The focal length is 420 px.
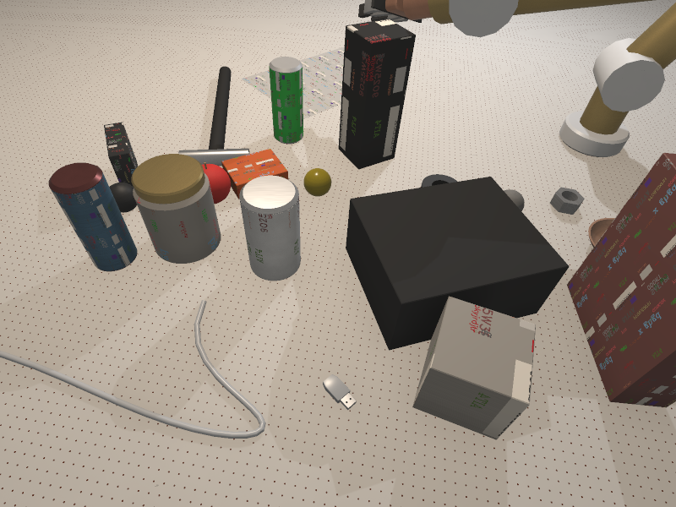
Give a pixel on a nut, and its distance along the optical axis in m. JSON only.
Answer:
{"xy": [566, 200], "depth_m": 0.644}

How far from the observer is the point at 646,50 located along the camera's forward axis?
2.148 feet

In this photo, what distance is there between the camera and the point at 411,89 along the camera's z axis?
35.81 inches

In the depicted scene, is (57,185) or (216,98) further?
(216,98)

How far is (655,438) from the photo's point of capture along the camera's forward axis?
424mm

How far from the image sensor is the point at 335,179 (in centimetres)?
68.4

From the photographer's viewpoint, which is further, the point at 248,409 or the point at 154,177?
the point at 154,177

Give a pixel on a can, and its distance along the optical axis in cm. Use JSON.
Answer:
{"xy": [94, 215], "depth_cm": 46.4}

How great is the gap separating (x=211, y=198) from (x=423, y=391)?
13.15 inches

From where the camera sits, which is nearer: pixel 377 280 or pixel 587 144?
pixel 377 280

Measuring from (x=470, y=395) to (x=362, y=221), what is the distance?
0.217 m

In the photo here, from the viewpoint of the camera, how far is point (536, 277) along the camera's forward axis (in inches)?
17.81

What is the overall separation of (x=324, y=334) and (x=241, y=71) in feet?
2.279

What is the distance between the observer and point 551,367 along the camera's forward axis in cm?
47.3

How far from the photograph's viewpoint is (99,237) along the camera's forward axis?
1.592ft

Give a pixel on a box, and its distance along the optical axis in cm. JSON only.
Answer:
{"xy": [373, 89], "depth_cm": 60.8}

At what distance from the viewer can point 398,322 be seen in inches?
17.11

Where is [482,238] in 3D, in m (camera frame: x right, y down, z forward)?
(0.165, -0.017, 0.477)

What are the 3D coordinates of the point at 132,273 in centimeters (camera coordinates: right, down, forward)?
(-26.2, 2.5, 53.3)

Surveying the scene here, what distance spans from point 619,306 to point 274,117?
56.9cm
